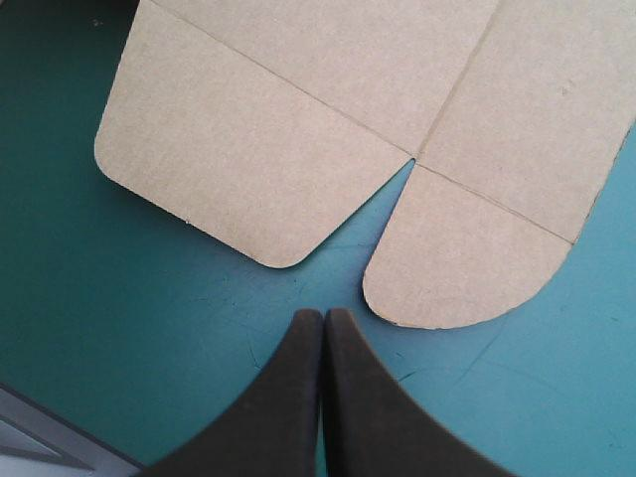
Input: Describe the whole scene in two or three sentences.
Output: A flat piece of brown cardboard with fold lines and rounded flaps lies on a dark teal surface. A dark, pointed shape, likely part of the gripper, reaches up from the bottom edge. A grey edge of something is visible in the lower left corner.
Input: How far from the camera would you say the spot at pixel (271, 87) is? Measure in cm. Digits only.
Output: 27.0
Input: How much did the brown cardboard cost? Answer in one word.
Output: Unknown
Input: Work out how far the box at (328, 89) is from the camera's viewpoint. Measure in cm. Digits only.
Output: 27.0
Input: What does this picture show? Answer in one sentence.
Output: It shows a creased piece of brown cardboard lying on a teal surface, with a dark pointed gripper part in front of it.
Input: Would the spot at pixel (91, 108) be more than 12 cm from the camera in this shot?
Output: yes
